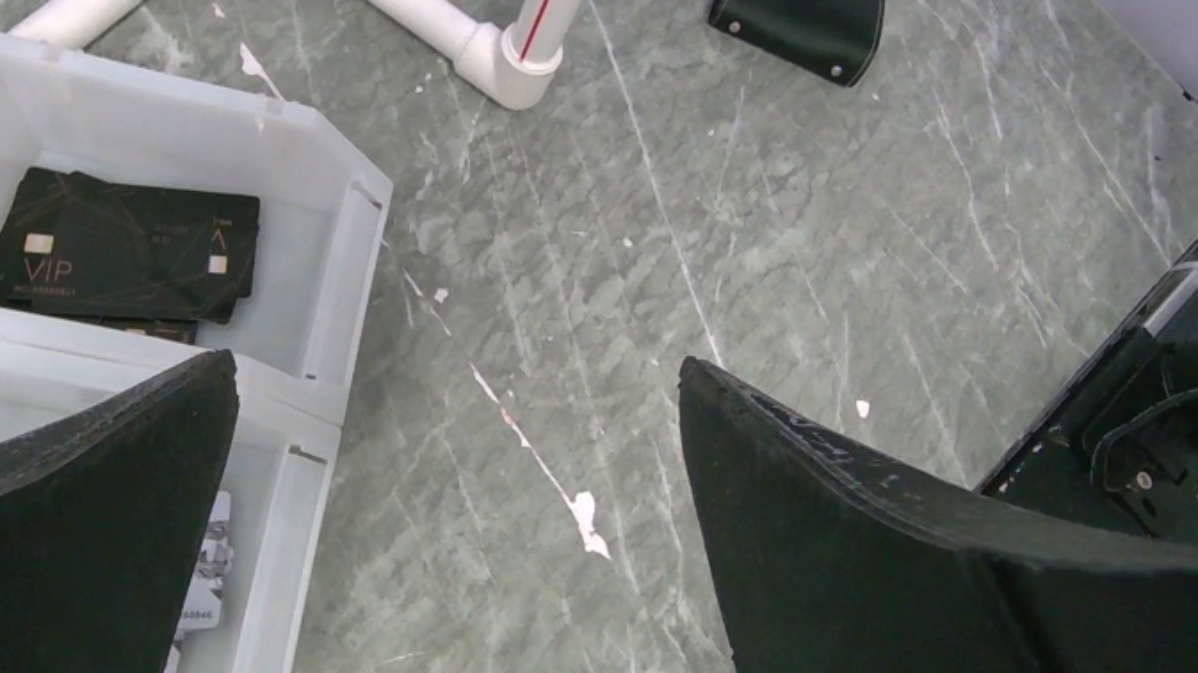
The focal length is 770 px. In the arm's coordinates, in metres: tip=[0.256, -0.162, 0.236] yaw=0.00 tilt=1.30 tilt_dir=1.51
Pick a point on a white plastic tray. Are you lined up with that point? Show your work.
White plastic tray: at (34, 105)
Spot straight below the gripper: (362, 506)
Gap right in the image ≈ -0.157 m
Gap up in the image ≈ 0.155 m
Image right, in the arm's axes = (cos(yaw), sin(yaw)) = (cos(0.00), sin(0.00)) = (1.000, 0.000)
Image up, in the arm's axes = (-sin(yaw), cos(yaw)) = (0.000, 1.000)
Move = gap right × image right + gap up × image up = -0.157 × (1.000, 0.000) + 0.155 × (0.000, 1.000) = (-0.157, 0.155) m
New position = tip + move = (0.256, -0.162) + (-0.157, 0.155) = (0.099, -0.007) m
Length of the move = √((-0.157)² + 0.155²) = 0.221 m
Lined up (within 0.02 m)? 0.221 ≥ 0.02, so no
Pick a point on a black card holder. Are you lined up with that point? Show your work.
Black card holder: at (794, 8)
Spot straight below the gripper: (362, 506)
Gap right in the image ≈ 0.246 m
Gap up in the image ≈ 0.310 m
Image right, in the arm's axes = (cos(yaw), sin(yaw)) = (cos(0.00), sin(0.00)) = (1.000, 0.000)
Image up, in the arm's axes = (-sin(yaw), cos(yaw)) = (0.000, 1.000)
Move = gap right × image right + gap up × image up = 0.246 × (1.000, 0.000) + 0.310 × (0.000, 1.000) = (0.246, 0.310) m
New position = tip + move = (0.256, -0.162) + (0.246, 0.310) = (0.502, 0.148) m
Length of the move = √(0.246² + 0.310²) = 0.396 m
Lined up (within 0.02 m)? 0.396 ≥ 0.02, so no
